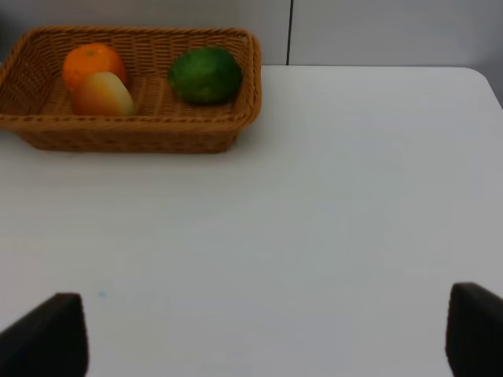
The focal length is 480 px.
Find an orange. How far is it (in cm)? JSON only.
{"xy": [93, 58], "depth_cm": 56.6}
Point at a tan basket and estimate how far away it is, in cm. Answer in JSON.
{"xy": [170, 126], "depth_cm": 48.1}
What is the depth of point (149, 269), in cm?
44.0
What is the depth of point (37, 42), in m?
0.614
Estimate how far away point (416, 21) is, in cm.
61.4
